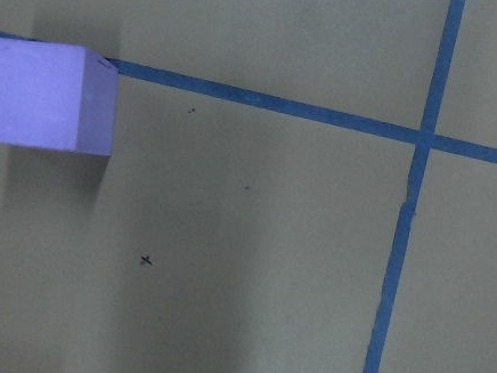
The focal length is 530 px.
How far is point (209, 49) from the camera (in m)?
0.362
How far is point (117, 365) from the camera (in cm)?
35.9
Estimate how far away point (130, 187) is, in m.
0.361
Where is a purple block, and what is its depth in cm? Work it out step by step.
Pixel: (45, 95)
Edges: (41, 149), (52, 43)
Span in pixels = √((52 − 41)² + (149 − 43)²) = 107 px
Actual span ≈ 6.1 cm
Depth = focal length × actual span / span in pixels = 530 × 6.1 / 107 = 30.2 cm
